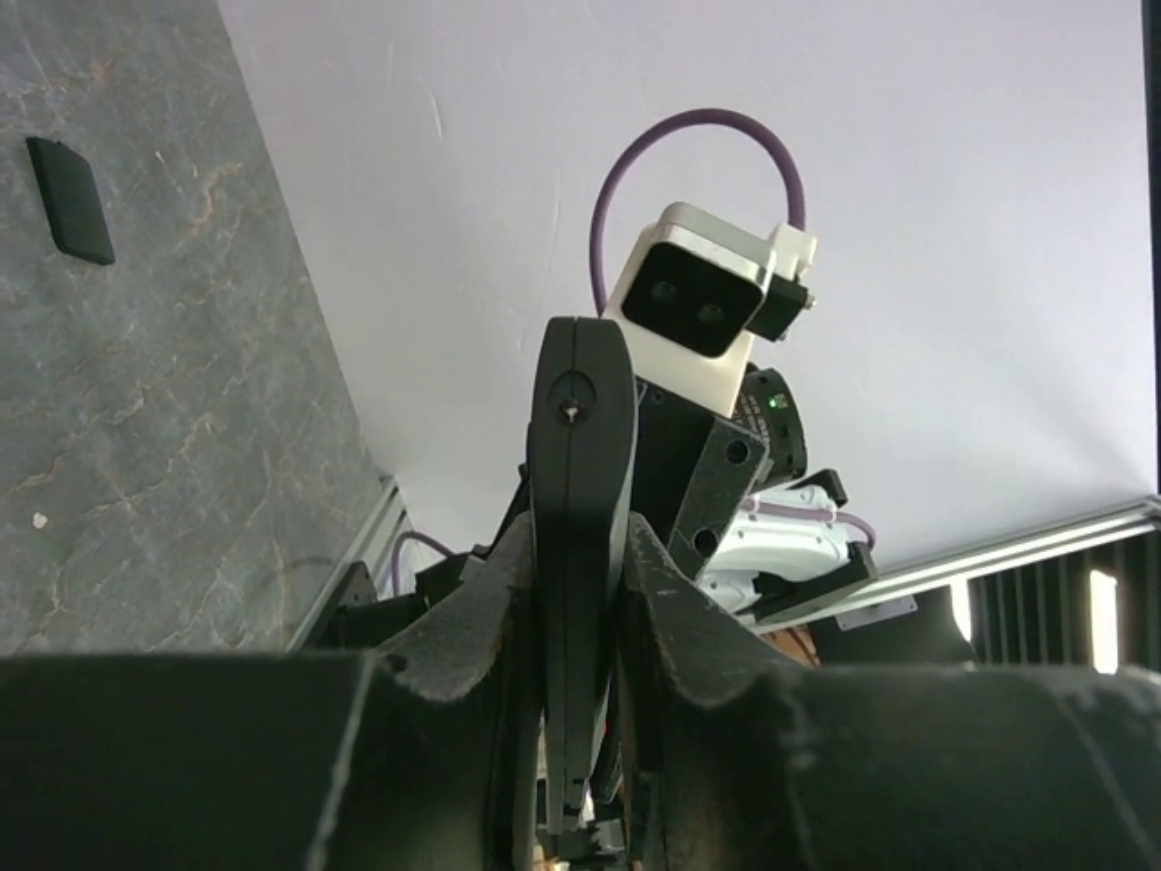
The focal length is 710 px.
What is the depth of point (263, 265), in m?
0.60
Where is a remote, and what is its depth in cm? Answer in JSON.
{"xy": [585, 438], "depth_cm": 9.4}
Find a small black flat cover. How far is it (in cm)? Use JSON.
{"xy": [71, 202], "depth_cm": 35.4}
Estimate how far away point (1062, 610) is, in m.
2.71
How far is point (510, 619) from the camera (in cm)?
9.2
